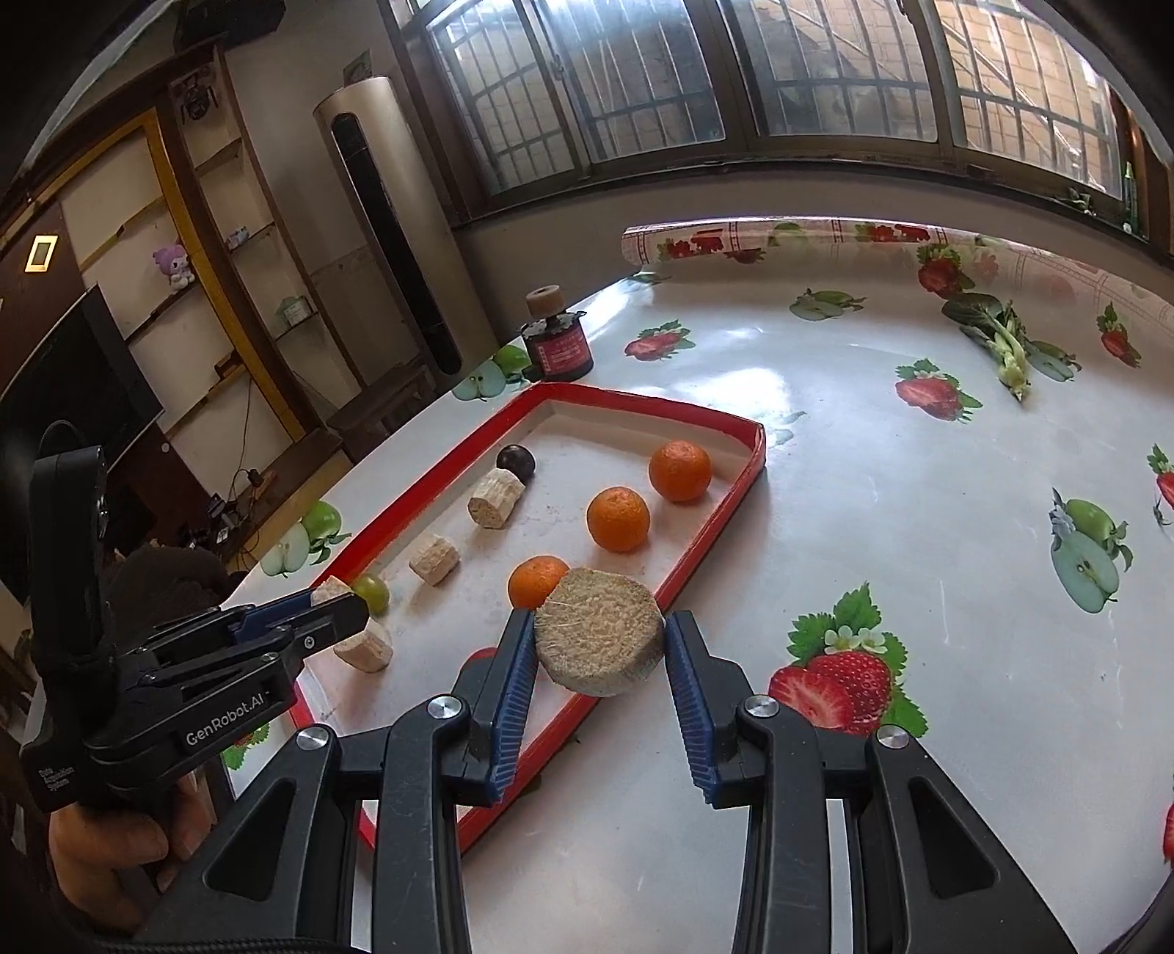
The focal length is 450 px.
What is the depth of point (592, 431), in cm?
34.5
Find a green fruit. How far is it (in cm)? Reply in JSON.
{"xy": [323, 521], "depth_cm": 35.3}
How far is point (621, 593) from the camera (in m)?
0.122
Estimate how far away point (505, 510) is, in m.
0.288
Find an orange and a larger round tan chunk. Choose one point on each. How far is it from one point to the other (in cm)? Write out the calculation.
Orange: pixel (617, 514), depth ~ 23.7 cm
Larger round tan chunk: pixel (596, 630), depth ~ 11.6 cm
Difference across the image ~ 3.0 cm
Depth difference = 23.7 - 11.6 = 12.1 cm
Straight-line distance = sqrt(difference across the image**2 + depth difference**2) = sqrt(3.0**2 + 12.1**2) = 12.5 cm
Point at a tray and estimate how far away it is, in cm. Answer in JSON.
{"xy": [593, 439], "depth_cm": 33.7}
